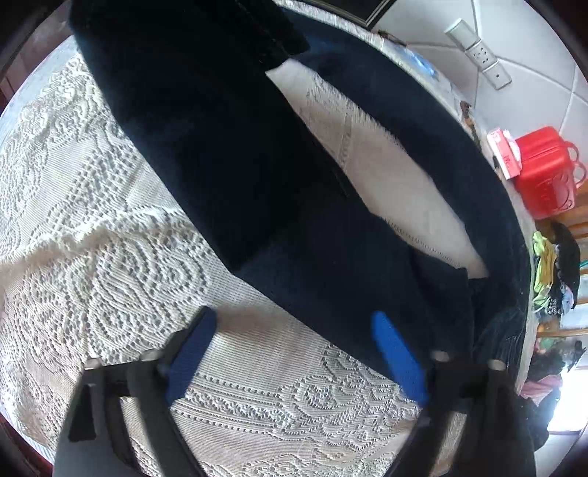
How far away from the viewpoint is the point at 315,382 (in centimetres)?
12.4

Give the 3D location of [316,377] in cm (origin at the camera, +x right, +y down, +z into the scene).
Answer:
(1.5, 8.3, 12.5)

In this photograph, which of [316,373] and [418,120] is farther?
[418,120]

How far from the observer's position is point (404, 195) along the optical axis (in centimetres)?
17.5

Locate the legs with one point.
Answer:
(235, 154)

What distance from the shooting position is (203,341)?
0.313 feet

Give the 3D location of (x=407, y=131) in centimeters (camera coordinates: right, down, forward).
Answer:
(11.9, -12.0, 19.1)

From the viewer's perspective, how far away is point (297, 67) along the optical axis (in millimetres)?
156

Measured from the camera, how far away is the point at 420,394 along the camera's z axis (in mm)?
53

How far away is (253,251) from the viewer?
11.9 cm

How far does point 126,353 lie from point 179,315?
1.65 inches

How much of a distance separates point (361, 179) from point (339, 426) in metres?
0.189

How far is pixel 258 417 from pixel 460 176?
306mm

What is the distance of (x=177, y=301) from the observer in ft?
0.346

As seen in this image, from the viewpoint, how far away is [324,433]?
0.121 m

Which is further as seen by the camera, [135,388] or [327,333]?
[327,333]

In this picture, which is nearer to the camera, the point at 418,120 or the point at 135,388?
the point at 135,388

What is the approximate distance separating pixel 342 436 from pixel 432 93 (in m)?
0.450
